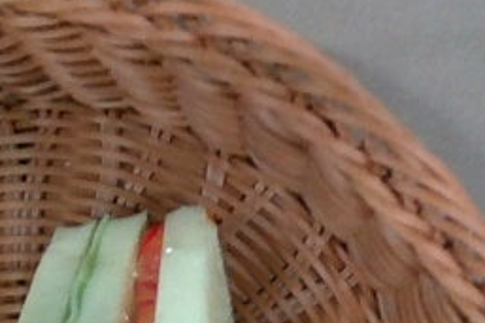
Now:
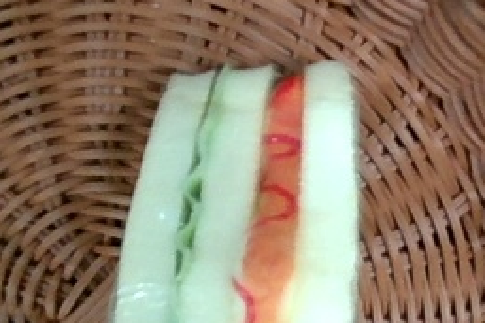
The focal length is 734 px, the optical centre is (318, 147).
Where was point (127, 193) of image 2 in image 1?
out of view
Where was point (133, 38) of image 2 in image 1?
[47, 196]
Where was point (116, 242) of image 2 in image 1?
out of view
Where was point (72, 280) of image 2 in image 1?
out of view
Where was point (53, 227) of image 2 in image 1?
out of view
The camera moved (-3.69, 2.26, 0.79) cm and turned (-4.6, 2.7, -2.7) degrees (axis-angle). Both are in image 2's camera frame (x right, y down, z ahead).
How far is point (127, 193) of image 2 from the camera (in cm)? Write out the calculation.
Match in image 1: out of view, so can't triangulate
Depth: about 20.4 cm
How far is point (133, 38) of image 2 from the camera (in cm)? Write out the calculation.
Match in image 1: (47, 196)
Lens distortion: small
With the camera's turn undone = (47, 196) rotated by (4.6, -2.7, 2.7) degrees = (7, 124)
Parallax in x = 7 - 133 = -126 px
Pixels from centre = 7 - 318 = -311 px
Depth = (focal length * move right - pixels from centre * move ahead) / parallax = (734 * (-3.69) - (-311) * 0.79) / (-126) = (-2708.46 - (-245.69)) / (-126) = -2462.77 / (-126) = 19.5 cm
